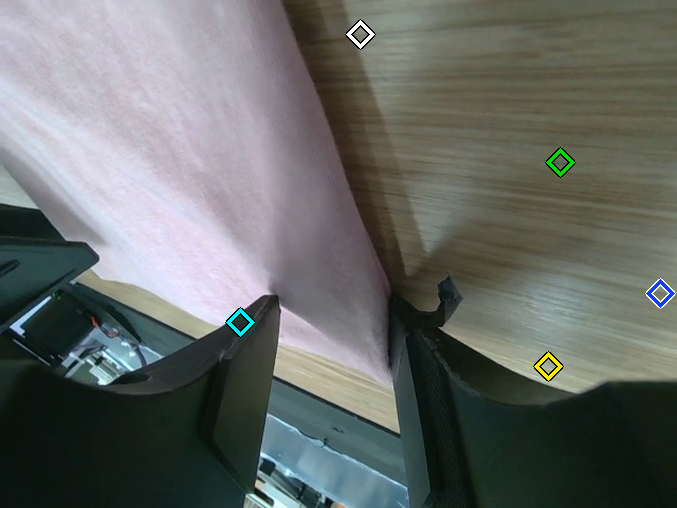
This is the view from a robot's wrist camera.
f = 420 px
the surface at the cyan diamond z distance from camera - 4.4 inches.
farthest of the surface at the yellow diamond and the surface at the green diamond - The surface at the yellow diamond.
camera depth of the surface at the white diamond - 3.2 inches.
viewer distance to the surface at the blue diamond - 3.6 inches.
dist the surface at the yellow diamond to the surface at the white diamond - 4.4 inches.
